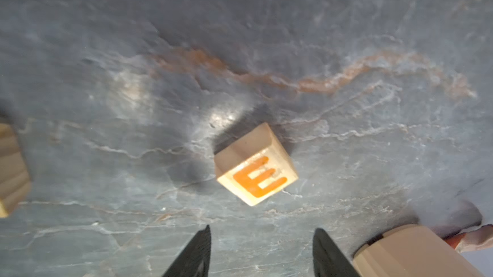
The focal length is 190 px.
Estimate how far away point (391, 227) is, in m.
0.222
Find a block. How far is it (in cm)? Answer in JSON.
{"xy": [255, 169], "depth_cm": 8.6}
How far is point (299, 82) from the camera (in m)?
0.080
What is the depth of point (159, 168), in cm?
8.8
